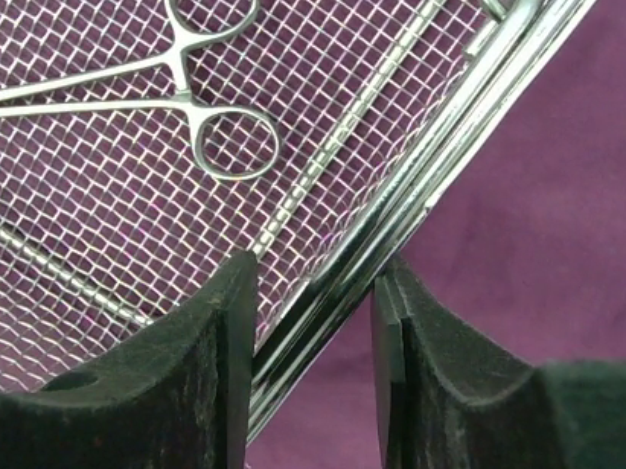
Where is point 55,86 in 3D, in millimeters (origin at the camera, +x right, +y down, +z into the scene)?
(-75, -44, 176)

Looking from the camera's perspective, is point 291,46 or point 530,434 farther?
point 291,46

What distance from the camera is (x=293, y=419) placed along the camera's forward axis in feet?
0.748

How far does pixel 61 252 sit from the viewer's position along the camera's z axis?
0.641 ft

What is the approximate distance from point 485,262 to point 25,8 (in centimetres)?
15.8

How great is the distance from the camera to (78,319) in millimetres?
198

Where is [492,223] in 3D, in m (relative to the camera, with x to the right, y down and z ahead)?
(0.057, -0.004, 0.189)

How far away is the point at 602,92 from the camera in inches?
6.69

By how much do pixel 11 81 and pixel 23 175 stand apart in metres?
0.029

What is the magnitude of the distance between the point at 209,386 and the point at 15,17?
5.69 inches

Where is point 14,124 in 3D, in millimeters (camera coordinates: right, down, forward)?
(-90, -34, 183)

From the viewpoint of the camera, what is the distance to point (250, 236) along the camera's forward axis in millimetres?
193

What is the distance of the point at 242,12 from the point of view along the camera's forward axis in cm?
16.7

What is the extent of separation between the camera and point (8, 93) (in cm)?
17.8

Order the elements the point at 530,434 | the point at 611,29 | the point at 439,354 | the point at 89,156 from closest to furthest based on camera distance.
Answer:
the point at 530,434 → the point at 439,354 → the point at 611,29 → the point at 89,156

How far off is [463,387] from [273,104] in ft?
0.412

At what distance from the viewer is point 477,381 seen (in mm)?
72

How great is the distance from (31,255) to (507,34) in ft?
0.519

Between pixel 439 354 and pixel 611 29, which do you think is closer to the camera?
pixel 439 354

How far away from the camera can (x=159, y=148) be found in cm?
18.3

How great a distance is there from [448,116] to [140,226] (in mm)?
114

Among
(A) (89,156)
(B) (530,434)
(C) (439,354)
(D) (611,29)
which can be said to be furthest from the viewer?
(A) (89,156)
